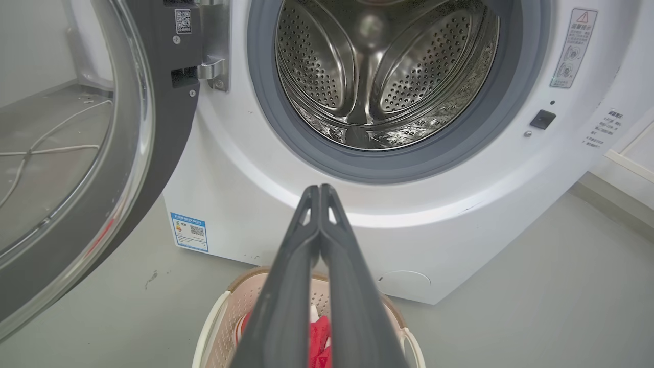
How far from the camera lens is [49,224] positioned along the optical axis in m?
0.20

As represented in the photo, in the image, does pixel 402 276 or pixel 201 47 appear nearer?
pixel 201 47

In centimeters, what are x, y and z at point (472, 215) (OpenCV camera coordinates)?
(23.5, 6.2, 40.3)

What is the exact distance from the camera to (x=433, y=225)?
424 mm

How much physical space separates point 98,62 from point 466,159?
1.372ft

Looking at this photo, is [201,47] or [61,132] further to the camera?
[201,47]

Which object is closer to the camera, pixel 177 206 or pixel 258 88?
pixel 258 88

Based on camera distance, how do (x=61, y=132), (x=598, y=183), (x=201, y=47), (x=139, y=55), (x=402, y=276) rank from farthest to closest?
(x=598, y=183) → (x=402, y=276) → (x=201, y=47) → (x=61, y=132) → (x=139, y=55)

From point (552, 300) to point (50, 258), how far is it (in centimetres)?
106.0

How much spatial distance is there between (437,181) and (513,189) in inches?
4.08

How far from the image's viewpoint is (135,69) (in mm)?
150

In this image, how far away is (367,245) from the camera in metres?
0.48

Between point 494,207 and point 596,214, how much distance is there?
49.72 inches

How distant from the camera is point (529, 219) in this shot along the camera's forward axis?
396 mm

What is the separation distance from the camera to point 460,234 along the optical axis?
0.43m

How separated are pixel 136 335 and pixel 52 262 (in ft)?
1.21

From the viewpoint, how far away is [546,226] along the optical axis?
3.199 feet

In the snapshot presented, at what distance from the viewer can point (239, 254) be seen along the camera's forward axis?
0.55 meters

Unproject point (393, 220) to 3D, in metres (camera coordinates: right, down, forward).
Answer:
(0.118, 0.076, 0.442)

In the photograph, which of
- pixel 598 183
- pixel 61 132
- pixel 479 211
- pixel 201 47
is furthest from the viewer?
pixel 598 183

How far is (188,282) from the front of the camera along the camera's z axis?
0.53m

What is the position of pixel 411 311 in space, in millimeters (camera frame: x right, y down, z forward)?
(206, 322, 601)

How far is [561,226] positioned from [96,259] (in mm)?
1412
